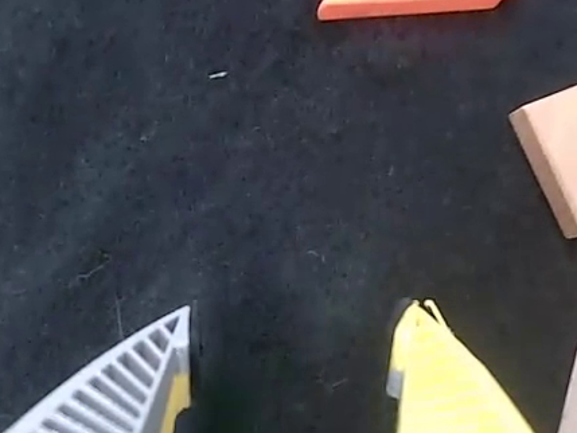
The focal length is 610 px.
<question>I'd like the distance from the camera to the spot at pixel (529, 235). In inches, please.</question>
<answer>6.2in</answer>
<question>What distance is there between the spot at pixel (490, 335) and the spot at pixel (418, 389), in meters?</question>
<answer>0.052m</answer>
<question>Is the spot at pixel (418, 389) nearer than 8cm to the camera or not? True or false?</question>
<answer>false</answer>
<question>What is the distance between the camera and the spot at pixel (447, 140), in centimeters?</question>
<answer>15.7cm</answer>
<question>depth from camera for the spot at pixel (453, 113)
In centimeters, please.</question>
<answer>15.8cm</answer>
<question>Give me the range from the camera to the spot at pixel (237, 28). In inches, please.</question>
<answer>6.0in</answer>
